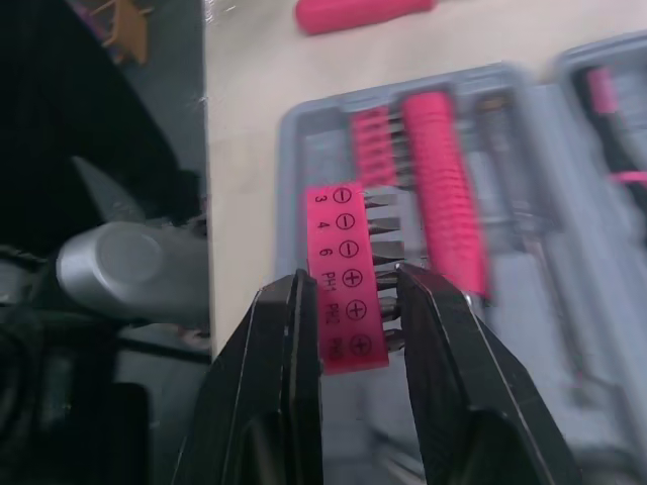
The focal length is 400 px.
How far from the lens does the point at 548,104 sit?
0.17m

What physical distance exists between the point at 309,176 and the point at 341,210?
88mm

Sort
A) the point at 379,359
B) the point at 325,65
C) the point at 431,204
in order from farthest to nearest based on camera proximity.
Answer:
the point at 325,65 → the point at 431,204 → the point at 379,359

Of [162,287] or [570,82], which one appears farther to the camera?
[162,287]

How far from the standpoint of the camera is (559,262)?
0.468 ft

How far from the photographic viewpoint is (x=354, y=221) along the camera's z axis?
0.352 ft

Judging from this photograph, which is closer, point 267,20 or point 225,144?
point 225,144

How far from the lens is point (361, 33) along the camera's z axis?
248 millimetres

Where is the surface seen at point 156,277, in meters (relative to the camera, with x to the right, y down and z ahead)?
(-0.156, 0.033, 0.367)

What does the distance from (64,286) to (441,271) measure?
33.8 cm

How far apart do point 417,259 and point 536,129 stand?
7.6cm

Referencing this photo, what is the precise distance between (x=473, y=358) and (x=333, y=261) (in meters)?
0.05

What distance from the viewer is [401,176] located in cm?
17.2

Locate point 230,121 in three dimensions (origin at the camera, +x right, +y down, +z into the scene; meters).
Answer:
(-0.056, -0.072, 0.238)

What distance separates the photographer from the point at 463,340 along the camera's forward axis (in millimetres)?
65

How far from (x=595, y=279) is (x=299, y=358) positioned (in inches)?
4.67

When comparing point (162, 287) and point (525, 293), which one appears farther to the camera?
point (162, 287)

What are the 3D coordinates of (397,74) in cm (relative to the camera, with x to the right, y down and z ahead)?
(4.1, -9.4, 22.3)

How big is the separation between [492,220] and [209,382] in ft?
0.44

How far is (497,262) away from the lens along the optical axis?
0.15m

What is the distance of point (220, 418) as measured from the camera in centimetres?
5.6

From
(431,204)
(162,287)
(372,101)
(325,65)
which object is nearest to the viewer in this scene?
(431,204)

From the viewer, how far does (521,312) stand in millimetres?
137
